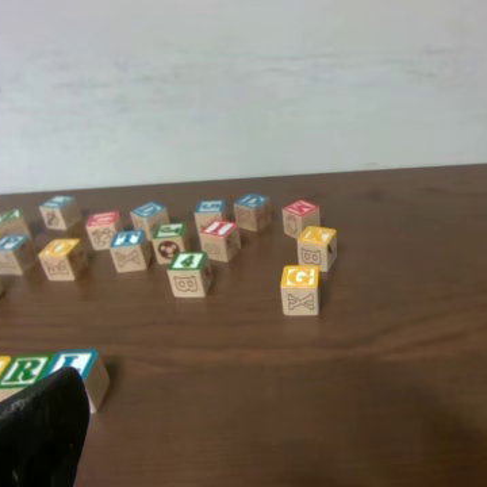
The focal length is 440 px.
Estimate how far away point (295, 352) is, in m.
0.331
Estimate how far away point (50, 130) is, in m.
0.583
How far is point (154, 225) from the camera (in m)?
0.481
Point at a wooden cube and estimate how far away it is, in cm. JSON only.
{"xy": [191, 276], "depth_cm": 38.6}
